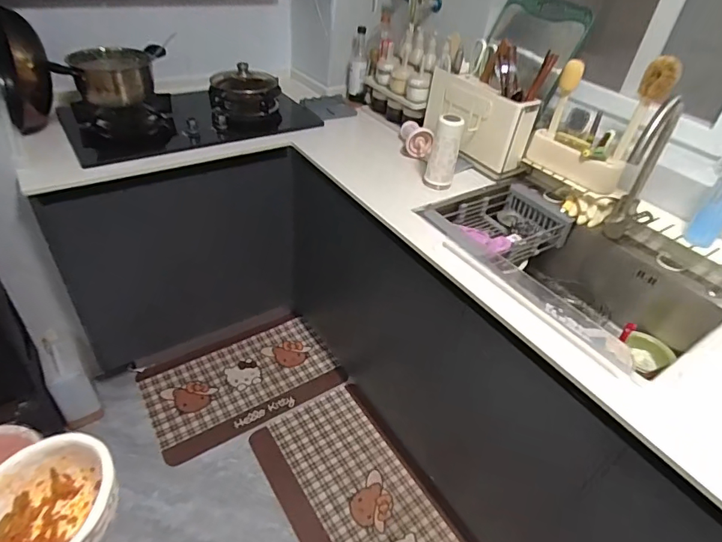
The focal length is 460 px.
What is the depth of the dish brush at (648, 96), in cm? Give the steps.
Edges: (678, 58), (611, 158)
True size across the line of sight ≈ 29.5 cm
Size in pixels = sqrt((678 - 611)^2 + (158 - 58)^2) = 120 px
Depth = focal length * true size / size in pixels = 460 * 29.5 / 120 = 113.1 cm
